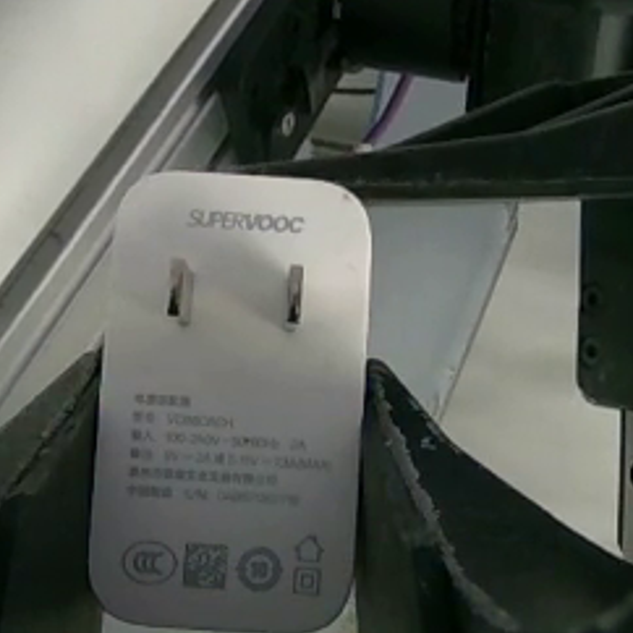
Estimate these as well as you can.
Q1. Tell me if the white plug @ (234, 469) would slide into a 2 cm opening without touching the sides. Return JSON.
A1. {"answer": false}

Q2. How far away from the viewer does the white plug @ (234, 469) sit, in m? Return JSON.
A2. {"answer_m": 0.121}

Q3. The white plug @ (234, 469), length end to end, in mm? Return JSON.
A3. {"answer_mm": 54}

